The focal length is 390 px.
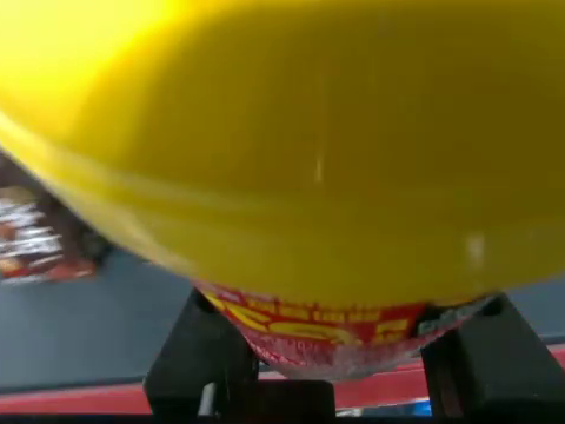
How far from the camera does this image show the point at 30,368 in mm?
311

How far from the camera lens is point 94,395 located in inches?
11.94

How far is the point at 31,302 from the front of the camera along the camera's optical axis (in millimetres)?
348

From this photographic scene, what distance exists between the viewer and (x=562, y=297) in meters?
0.320

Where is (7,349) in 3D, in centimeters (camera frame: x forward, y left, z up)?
(32.0, 22.3, -11.1)

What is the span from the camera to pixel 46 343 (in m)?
0.324

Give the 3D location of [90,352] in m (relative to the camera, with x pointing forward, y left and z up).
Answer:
(0.321, 0.157, -0.115)

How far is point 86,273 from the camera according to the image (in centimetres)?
36.6

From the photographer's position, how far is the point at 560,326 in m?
0.302

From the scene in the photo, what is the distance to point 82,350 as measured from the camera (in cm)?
32.2

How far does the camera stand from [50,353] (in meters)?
0.318

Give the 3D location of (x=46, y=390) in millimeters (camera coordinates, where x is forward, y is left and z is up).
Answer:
(309, 185, -140)
